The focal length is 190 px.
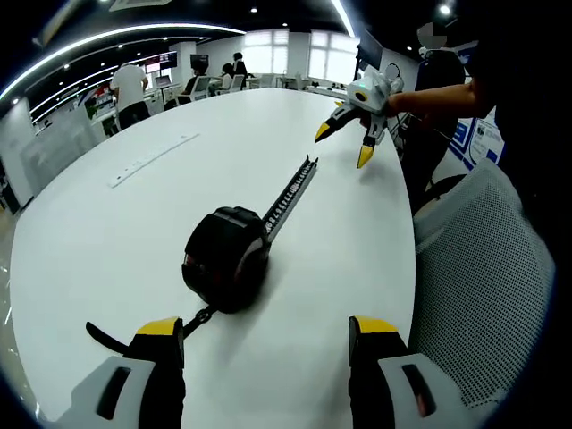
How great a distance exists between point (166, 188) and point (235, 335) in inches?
10.86

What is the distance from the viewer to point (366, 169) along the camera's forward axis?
1.183 feet

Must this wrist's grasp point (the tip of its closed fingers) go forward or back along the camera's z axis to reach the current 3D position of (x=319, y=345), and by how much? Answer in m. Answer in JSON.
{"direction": "forward", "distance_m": 0.030}

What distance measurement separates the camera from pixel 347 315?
6.46 inches

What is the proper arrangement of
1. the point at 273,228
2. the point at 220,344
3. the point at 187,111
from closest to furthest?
the point at 220,344, the point at 273,228, the point at 187,111

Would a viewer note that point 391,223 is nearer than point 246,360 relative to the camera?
No

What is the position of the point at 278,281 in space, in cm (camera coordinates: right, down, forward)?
(0.2, 5.7, 19.0)

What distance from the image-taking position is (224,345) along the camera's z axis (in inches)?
5.61

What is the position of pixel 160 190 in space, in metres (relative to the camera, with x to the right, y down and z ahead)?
(-0.210, -0.065, 0.292)

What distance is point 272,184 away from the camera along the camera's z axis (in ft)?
0.99

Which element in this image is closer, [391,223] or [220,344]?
[220,344]

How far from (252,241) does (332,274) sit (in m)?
0.10

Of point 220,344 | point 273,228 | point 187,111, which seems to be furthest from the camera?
point 187,111

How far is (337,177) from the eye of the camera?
0.33m

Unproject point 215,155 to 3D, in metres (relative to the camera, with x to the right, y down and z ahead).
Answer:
(-0.132, -0.154, 0.375)

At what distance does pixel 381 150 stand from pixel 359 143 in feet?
0.22

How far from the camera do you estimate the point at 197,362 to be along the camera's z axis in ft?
0.42

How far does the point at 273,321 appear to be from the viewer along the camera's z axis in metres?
0.16

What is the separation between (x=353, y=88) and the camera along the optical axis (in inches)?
10.38

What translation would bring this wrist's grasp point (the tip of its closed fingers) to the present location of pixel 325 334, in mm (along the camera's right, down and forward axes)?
(42, 41, 36)

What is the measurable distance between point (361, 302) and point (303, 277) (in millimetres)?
69

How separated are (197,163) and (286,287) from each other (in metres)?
0.31

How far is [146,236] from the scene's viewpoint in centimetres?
22.2

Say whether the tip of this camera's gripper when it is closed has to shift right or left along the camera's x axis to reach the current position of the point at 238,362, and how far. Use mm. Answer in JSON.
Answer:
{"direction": "left", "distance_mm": 37}

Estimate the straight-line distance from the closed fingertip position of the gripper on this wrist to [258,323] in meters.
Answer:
0.06

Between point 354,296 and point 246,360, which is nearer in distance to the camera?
point 246,360

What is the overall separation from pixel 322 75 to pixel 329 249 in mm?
5560
